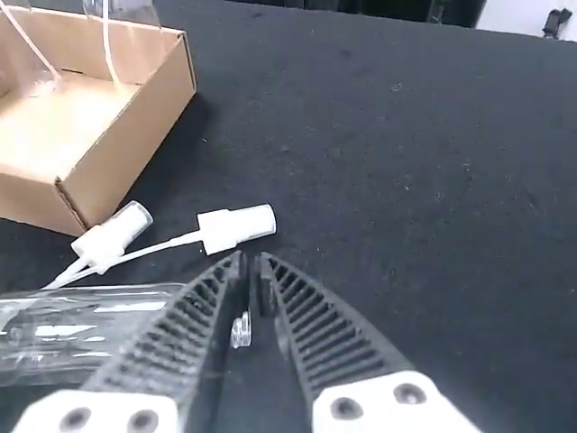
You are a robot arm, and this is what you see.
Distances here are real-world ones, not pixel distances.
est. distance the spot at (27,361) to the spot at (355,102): 26cm
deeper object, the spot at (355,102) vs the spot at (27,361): The spot at (355,102)
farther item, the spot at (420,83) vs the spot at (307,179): The spot at (420,83)
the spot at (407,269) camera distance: 22cm
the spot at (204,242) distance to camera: 22cm
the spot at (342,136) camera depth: 29cm
